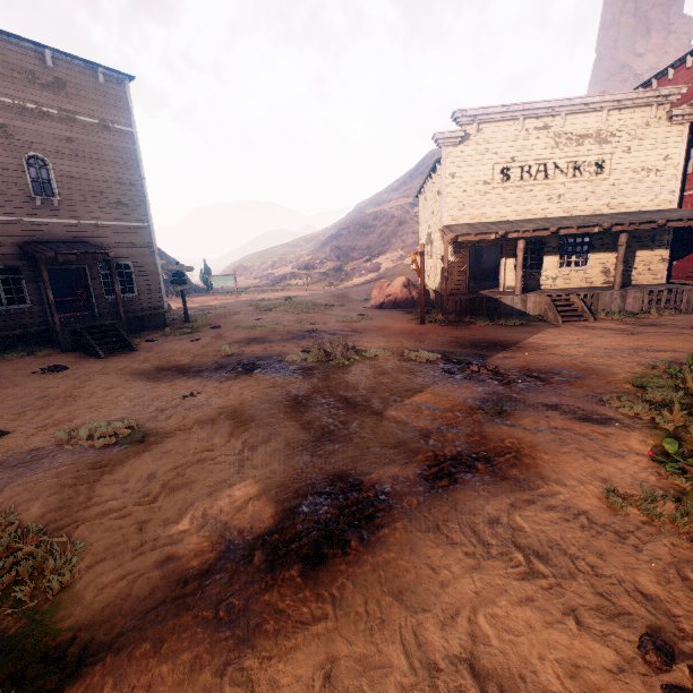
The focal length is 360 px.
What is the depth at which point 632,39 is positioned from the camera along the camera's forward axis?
77.5 metres

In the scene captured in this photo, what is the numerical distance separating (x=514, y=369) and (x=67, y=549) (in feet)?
29.9

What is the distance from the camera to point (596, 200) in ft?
54.4

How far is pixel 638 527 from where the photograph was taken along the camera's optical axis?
3811mm

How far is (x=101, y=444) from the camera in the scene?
6.01 m

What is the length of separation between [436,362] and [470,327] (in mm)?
5269

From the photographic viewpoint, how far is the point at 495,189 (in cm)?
1684

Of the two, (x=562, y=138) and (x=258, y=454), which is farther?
(x=562, y=138)

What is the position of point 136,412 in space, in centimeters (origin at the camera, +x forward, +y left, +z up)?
(740, 436, -138)

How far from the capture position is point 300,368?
9.92m

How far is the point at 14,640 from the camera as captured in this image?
2881 mm

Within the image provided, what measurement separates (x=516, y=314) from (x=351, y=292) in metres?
17.8

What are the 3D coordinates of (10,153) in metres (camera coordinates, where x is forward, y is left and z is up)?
(12.91, 12.09, 6.93)

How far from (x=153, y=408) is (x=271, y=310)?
16473 millimetres

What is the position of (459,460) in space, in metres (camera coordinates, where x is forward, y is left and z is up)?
(5.23, -1.62, -1.65)

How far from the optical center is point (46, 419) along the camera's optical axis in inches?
291

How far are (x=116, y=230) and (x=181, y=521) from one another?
1598cm

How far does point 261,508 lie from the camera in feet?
14.3

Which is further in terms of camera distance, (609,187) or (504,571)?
(609,187)

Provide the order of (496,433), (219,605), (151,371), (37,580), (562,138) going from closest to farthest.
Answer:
(219,605) → (37,580) → (496,433) → (151,371) → (562,138)

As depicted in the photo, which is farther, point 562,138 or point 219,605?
point 562,138

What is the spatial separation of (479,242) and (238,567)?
1723 cm

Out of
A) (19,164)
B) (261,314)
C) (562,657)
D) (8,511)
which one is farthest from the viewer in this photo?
(261,314)
